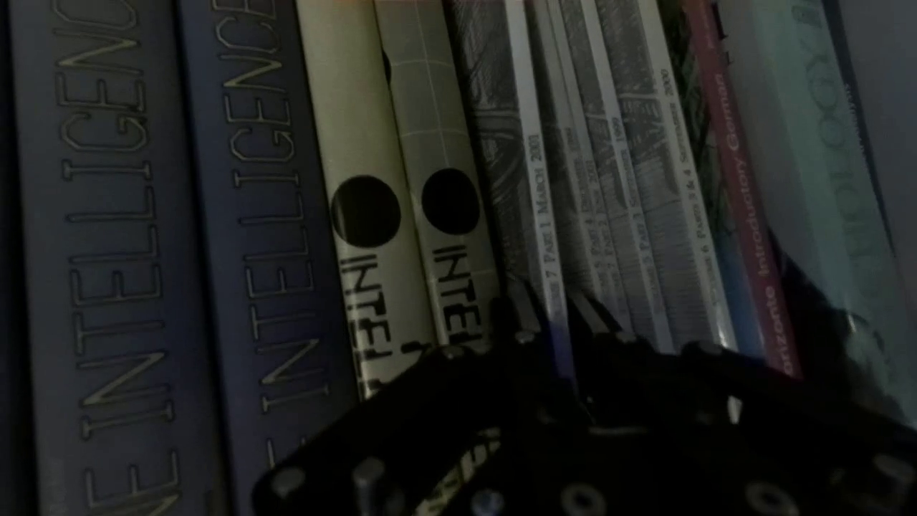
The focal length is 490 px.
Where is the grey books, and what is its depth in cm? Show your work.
Position in the image: (258, 179)
Edges: (208, 258), (333, 244)
Apparent span = sqrt((333 - 208)^2 + (258 - 244)^2) = 126 px
True span ≈ 3.5 cm
Depth = focal length * true span / apparent span = 490 * 3.5 / 126 = 13.6 cm
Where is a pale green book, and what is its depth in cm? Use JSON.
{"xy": [834, 143], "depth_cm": 15.5}
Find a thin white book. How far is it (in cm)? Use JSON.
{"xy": [537, 164], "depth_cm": 14.1}
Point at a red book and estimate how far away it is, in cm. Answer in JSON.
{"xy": [737, 173], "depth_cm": 14.6}
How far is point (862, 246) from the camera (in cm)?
15.1
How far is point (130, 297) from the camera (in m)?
0.124
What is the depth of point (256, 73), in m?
0.148
